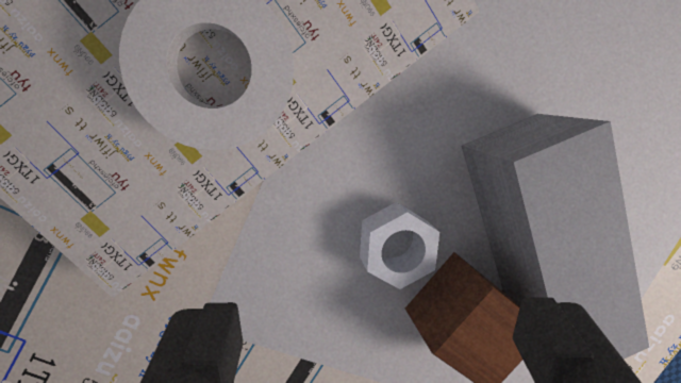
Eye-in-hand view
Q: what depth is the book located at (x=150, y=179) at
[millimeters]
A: Approximately 185 millimeters.
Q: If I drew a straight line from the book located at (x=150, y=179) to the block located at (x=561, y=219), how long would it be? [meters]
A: I'd say 0.191 meters.
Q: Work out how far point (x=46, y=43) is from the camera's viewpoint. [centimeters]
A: Looks like 16.6 centimeters.
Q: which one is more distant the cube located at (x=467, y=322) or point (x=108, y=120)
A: That's the cube located at (x=467, y=322).
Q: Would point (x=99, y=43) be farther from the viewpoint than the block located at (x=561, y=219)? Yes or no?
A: No
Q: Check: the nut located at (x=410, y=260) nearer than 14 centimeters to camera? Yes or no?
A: No
